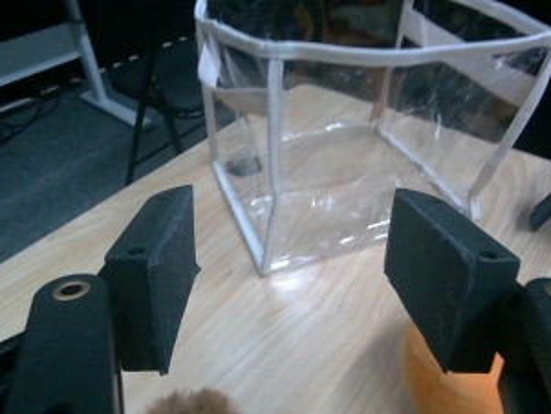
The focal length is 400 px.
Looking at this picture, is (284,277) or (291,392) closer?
(291,392)

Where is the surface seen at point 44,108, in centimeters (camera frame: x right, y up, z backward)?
(-112.3, 47.6, -187.1)

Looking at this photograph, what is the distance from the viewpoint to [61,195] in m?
1.407

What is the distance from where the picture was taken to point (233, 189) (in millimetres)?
466

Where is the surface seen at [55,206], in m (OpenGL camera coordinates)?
(-0.776, 0.003, -1.363)

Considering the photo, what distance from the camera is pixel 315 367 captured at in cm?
31.9

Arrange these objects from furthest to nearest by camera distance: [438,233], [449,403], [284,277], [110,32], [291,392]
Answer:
[110,32], [284,277], [291,392], [449,403], [438,233]

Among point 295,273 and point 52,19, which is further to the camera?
point 52,19

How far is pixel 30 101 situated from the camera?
6.216 feet

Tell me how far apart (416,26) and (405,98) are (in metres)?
0.164

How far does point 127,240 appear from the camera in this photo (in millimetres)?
76

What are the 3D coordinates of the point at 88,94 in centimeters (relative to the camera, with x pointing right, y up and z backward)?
(-91.9, 55.4, -190.6)

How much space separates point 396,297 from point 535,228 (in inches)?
7.00

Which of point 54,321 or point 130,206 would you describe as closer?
point 54,321

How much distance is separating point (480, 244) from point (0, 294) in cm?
42.5

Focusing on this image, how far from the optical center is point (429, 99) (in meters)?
0.336

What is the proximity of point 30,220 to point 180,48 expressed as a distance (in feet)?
2.523

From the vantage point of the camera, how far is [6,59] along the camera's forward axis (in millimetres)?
1498

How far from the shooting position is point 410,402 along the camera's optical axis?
30.0 cm

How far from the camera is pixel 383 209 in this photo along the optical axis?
45.5 centimetres

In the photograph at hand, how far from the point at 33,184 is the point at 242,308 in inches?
55.54

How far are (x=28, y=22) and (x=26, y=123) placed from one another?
1.424 ft

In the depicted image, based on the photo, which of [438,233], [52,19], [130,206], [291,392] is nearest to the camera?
[438,233]
